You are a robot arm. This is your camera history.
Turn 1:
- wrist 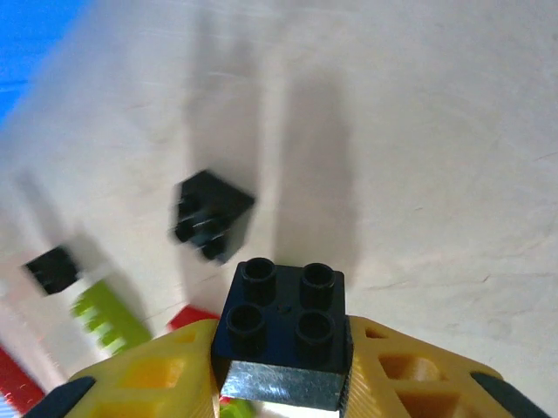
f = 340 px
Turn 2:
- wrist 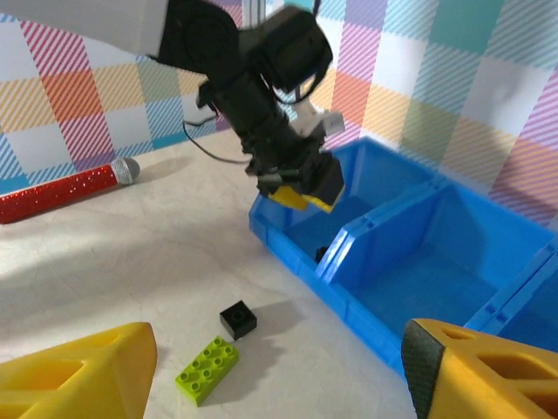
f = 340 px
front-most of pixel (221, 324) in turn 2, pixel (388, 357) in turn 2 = Pixel (388, 357) in turn 2.
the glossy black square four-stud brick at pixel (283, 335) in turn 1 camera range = 8.2 centimeters.
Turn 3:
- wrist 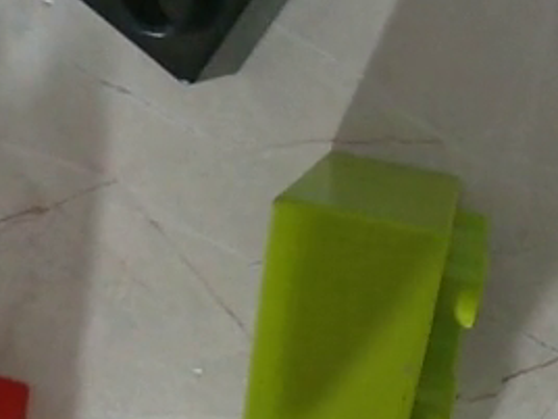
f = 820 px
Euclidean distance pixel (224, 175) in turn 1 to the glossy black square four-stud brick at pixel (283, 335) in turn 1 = 9.4 centimeters.
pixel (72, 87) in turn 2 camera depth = 64.6 centimeters.
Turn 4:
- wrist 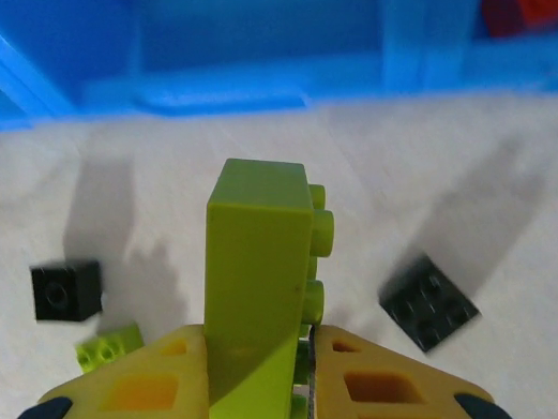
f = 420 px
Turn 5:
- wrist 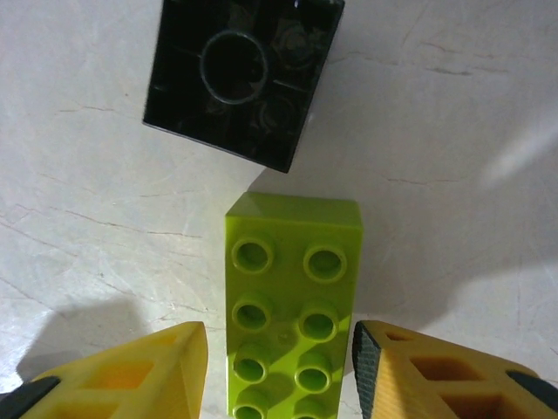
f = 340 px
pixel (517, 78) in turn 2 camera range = 44.9 centimeters.
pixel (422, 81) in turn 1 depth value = 10.5 centimeters.
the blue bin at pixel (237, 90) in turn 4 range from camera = 16.5 centimeters.
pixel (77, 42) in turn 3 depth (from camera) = 12.2 centimeters.
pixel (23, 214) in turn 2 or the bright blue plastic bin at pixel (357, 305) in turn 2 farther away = Pixel (23, 214) in turn 2.
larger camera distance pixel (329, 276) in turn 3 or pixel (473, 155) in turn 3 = Pixel (473, 155) in turn 3.
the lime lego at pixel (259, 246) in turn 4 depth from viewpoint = 7.6 centimeters.
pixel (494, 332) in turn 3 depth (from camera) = 11.7 centimeters.
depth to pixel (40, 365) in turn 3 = 13.7 centimeters.
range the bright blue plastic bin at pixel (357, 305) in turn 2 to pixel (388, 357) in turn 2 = 5.9 centimeters.
